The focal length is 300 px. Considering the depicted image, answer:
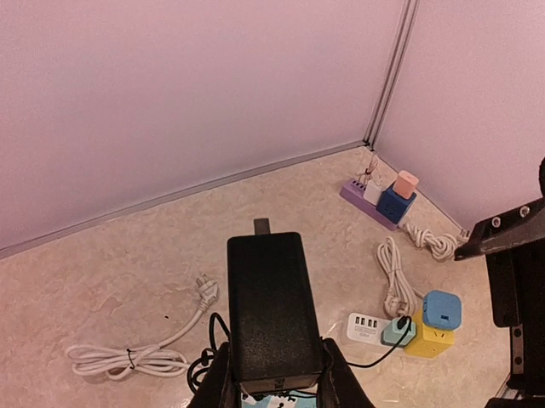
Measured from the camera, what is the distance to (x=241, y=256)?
0.321 feet

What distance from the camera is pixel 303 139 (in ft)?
2.585

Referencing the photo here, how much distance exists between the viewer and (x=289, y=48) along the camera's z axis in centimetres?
57.4

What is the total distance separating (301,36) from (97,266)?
0.614 meters

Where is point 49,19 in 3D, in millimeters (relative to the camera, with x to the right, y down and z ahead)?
(-334, -276, 300)

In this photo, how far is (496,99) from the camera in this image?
55.3 centimetres

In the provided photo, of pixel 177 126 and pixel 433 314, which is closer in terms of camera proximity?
pixel 433 314

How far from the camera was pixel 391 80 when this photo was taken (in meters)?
0.792

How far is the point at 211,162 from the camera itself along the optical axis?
67.2 centimetres

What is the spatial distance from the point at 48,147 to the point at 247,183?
0.439 meters

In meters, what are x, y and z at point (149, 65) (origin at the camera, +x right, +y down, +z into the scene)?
(-0.213, -0.239, 0.449)

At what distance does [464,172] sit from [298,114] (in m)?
0.473

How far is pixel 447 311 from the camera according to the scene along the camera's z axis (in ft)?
1.231

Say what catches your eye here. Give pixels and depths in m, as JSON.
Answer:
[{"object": "blue adapter", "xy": [395, 204], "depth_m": 0.598}, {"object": "pink adapter", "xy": [405, 183], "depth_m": 0.565}, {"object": "purple strip", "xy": [357, 190], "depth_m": 0.674}]

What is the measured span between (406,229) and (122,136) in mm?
621

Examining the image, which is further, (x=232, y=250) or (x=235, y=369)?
(x=232, y=250)

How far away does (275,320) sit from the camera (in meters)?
0.083

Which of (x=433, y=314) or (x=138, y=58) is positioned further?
(x=138, y=58)
